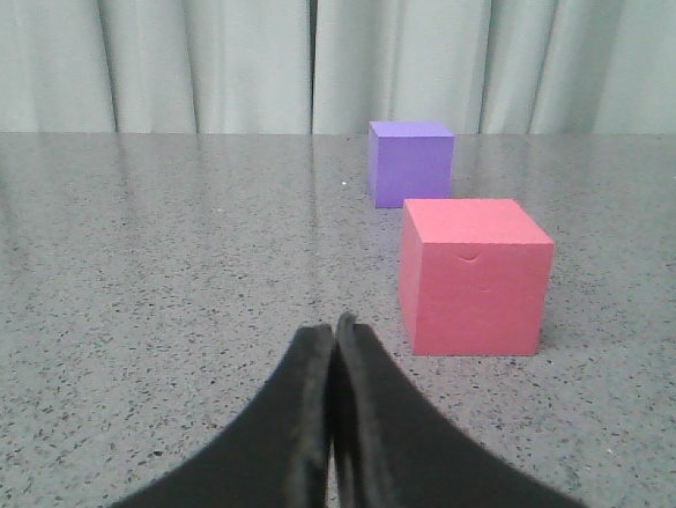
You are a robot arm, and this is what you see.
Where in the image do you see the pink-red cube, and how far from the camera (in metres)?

x=473, y=275, 0.263 metres

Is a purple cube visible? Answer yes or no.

Yes.

